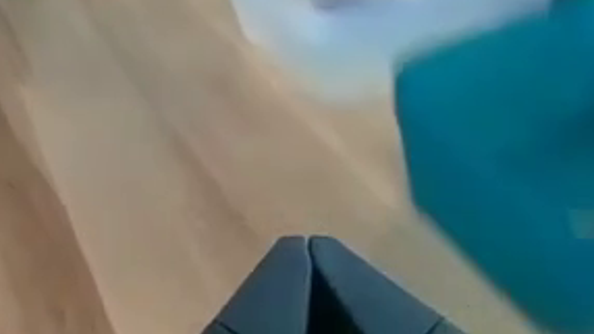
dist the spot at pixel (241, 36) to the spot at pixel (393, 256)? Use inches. 8.1 in
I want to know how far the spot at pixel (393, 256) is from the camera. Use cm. 29.9 cm
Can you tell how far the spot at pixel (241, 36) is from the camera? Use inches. 17.4 in
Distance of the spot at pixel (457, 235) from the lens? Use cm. 29.3 cm
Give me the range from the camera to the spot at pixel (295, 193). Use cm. 33.0 cm
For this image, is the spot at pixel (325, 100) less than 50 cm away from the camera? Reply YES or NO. YES
